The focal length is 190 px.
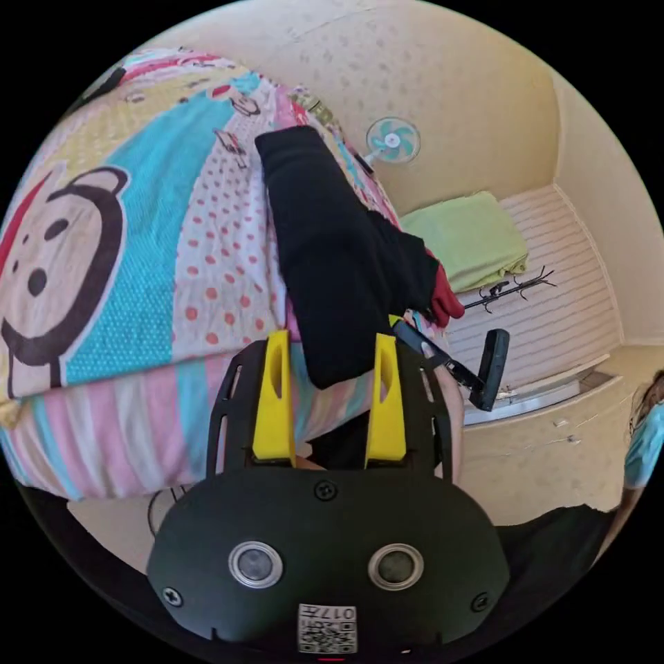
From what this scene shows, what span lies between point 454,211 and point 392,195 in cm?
87.1

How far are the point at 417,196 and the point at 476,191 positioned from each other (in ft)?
3.177

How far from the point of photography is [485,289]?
2.070m

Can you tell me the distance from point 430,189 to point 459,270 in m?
1.120

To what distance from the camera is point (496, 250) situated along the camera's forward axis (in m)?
1.749

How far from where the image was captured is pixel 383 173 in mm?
1669

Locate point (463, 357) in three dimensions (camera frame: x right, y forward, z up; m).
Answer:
(1.767, 2.368, -0.283)

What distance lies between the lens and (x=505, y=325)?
2013 mm

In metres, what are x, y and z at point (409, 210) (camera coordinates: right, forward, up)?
(1.005, 2.239, 1.749)

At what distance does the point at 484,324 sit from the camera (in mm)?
2198

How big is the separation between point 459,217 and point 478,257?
61.0 centimetres

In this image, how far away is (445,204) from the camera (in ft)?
6.619

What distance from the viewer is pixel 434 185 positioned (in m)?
1.809

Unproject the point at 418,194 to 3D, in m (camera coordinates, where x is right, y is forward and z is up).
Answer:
(1.048, 1.958, 1.835)

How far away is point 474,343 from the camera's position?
228.1cm

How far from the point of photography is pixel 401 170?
5.327 feet
